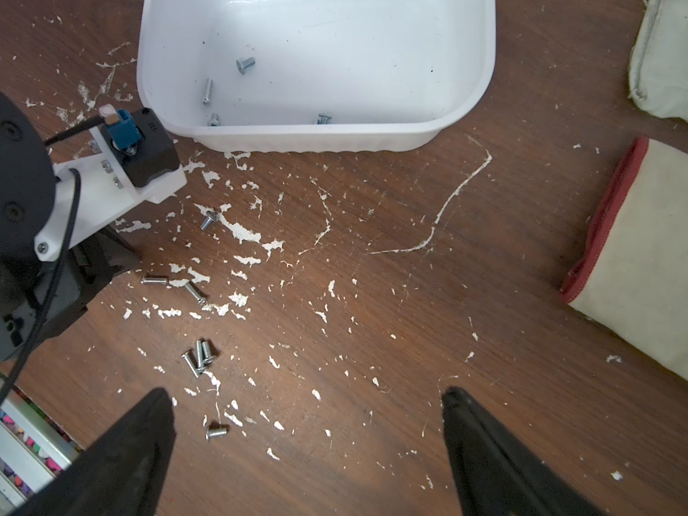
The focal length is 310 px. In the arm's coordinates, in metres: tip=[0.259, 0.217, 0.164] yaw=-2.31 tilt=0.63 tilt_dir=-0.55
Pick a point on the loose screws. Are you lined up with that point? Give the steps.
Loose screws: at (199, 355)
Going straight down, the gripper lands at: (331, 331)
Offset right in the picture ≈ -0.109 m
Offset up in the picture ≈ -0.020 m
Picture right, in the arm's axes = (cos(yaw), sin(yaw)) = (cos(-2.31), sin(-2.31)) = (-0.674, -0.739)
Picture up, in the arm's axes = (-sin(yaw), cos(yaw)) = (0.739, -0.674)
Move = offset right × picture right + offset up × picture up = -0.109 × (-0.674, -0.739) + (-0.020) × (0.739, -0.674) = (0.059, 0.094) m
New position = tip + move = (0.259, 0.217) + (0.059, 0.094) = (0.318, 0.311) m
Length of the move = √(0.059² + 0.094²) = 0.111 m
Lined up (within 0.02 m)? 0.111 ≥ 0.02, so no
